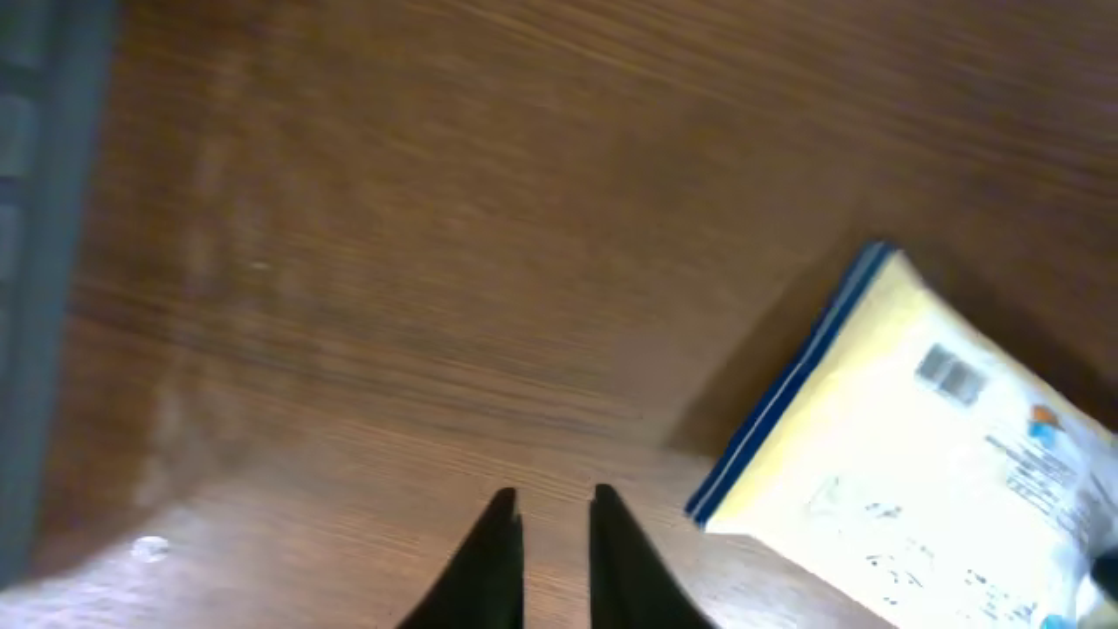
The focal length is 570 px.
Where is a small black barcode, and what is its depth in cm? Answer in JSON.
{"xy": [947, 371], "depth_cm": 24.1}
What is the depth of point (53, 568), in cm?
25.7
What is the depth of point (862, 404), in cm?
24.5
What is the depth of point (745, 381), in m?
0.26
